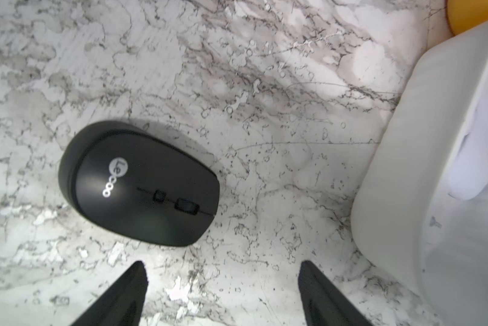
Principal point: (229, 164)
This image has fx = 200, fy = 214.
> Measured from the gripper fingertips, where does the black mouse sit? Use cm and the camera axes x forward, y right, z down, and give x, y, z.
[2.2, -5.2, -3.7]
